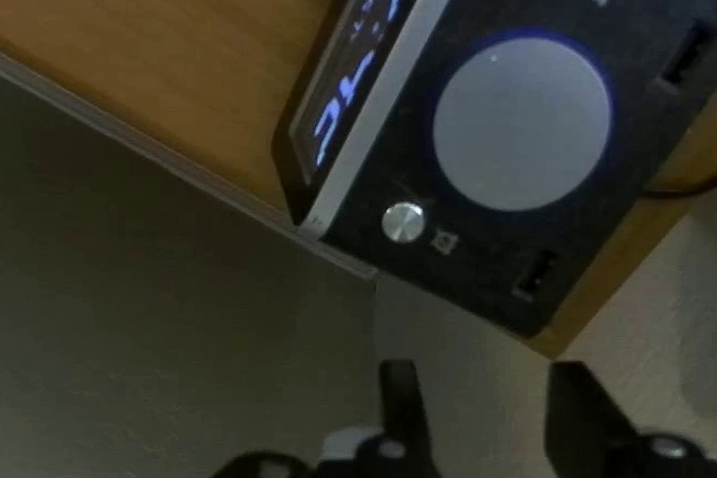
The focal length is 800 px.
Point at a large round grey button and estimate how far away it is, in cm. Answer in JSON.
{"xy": [521, 121], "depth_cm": 17.9}
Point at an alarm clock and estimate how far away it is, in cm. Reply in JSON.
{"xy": [625, 28], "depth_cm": 17.1}
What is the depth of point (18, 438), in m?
0.440
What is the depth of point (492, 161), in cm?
18.4
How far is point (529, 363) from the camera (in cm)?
46.2
